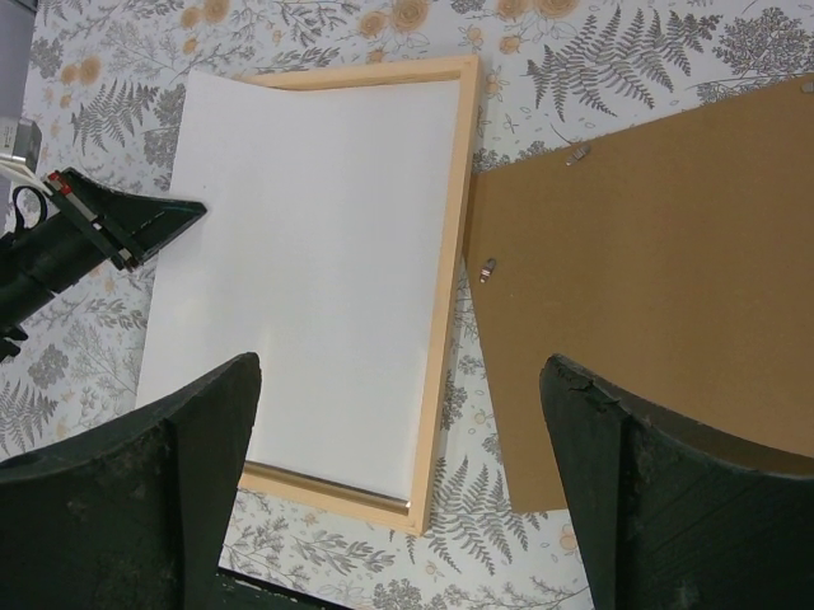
Along the camera's axes (x right, y up, z backward), how many cm is the small metal clip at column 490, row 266 from the gripper's fingertips in x, in y, and in z? Make each value positive if it lies on that axis's positive side of the fingertips.
(7.9, 5.4, -30.2)
